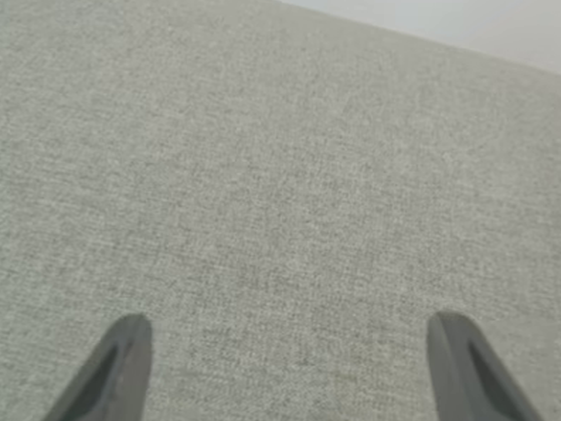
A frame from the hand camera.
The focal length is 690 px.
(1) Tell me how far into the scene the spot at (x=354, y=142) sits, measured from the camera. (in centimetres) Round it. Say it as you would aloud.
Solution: twenty-six centimetres
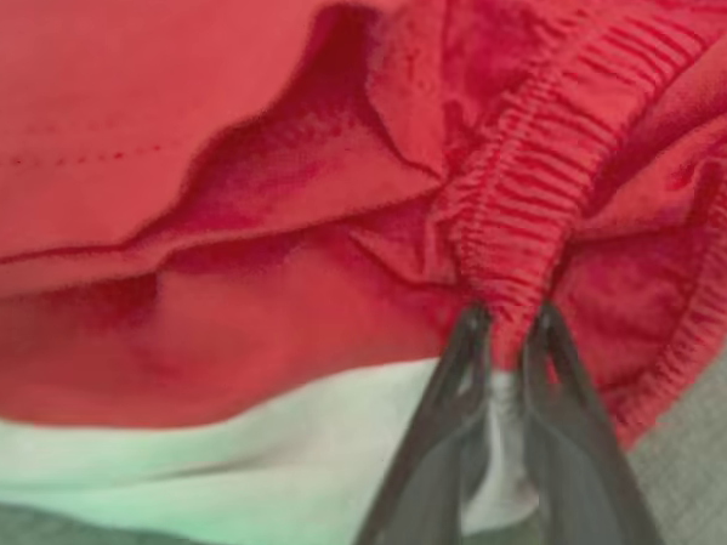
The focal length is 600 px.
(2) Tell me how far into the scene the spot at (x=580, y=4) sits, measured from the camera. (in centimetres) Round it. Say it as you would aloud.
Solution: ten centimetres
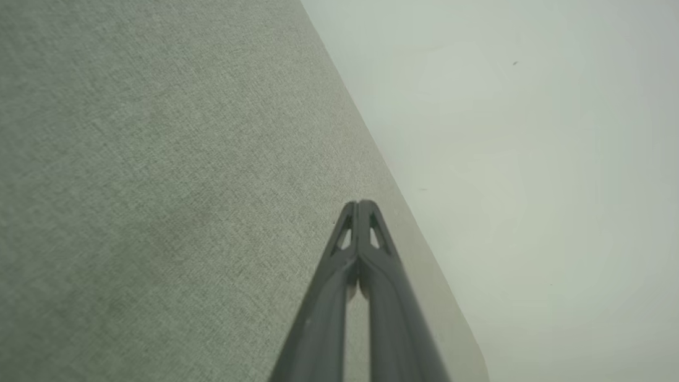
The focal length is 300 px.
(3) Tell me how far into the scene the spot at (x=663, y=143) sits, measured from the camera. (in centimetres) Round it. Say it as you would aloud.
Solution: fifty-one centimetres
